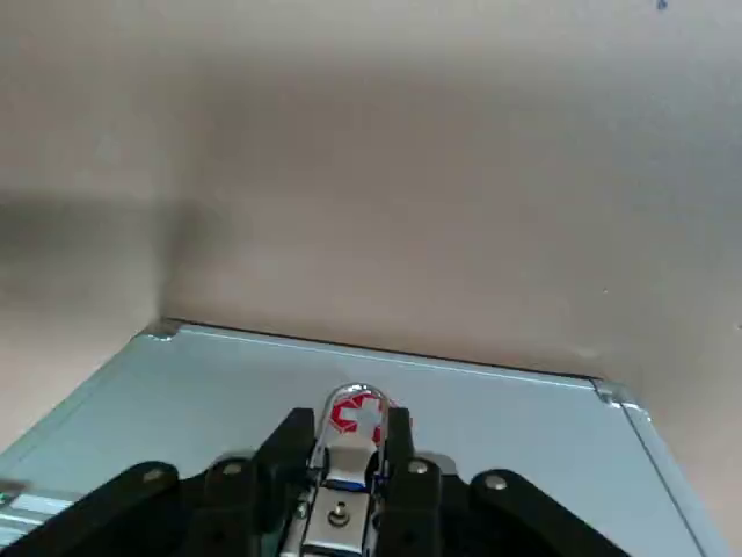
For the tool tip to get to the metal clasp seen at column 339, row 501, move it 2mm left, 12mm down and 22mm back.
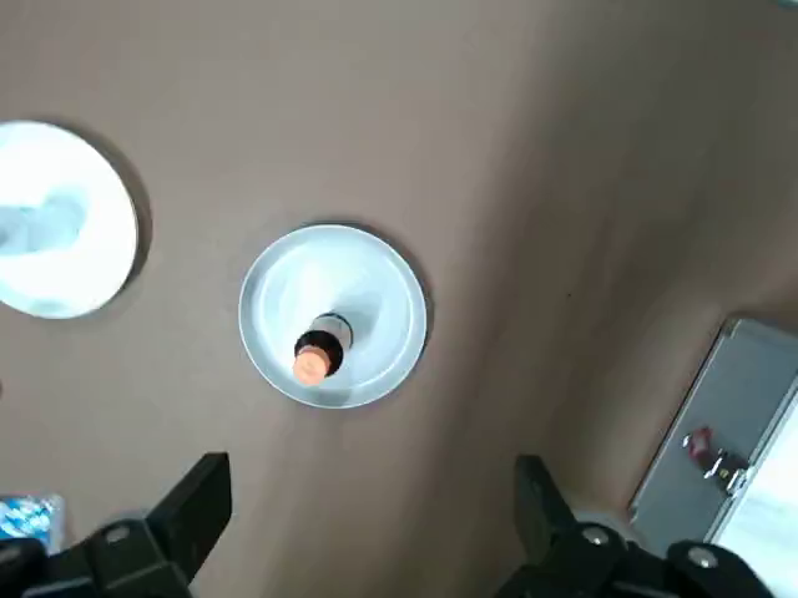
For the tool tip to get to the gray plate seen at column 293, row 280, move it 104mm left, 34mm up and 329mm forward.
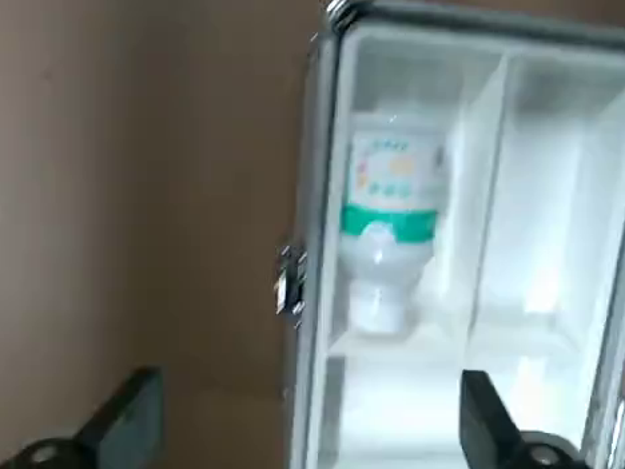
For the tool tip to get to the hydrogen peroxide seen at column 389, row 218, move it 27mm right, 39mm up and 69mm forward.
